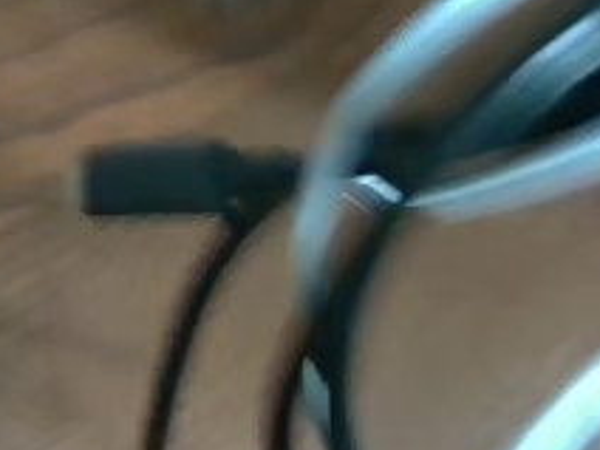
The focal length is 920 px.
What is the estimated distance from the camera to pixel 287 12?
362 mm

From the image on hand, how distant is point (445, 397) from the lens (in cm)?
36.0

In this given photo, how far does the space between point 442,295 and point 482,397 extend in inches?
1.69

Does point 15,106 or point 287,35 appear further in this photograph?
point 287,35

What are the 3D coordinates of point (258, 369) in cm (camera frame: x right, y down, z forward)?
(-1.4, 4.9, 31.2)

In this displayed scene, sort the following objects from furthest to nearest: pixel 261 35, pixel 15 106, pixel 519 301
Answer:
pixel 519 301 > pixel 261 35 > pixel 15 106

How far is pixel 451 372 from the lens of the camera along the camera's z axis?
14.38 inches

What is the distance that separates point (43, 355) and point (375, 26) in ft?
0.663

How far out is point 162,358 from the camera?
29.2 cm

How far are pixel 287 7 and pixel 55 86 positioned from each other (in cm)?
11.0

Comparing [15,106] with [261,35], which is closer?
[15,106]

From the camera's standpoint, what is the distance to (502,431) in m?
0.373

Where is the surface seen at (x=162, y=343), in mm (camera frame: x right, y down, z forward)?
(-44, 38, 292)

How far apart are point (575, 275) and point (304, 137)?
15.6cm

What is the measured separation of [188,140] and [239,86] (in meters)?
0.033

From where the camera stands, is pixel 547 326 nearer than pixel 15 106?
No

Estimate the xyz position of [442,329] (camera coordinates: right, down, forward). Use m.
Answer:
(0.056, 0.041, 0.368)

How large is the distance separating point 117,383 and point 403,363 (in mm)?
118

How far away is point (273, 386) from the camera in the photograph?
1.027 ft

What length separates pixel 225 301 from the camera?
12.24 inches

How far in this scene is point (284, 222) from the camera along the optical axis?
13.13 inches

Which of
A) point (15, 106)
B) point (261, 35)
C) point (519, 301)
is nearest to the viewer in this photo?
point (15, 106)

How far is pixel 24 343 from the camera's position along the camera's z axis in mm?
265
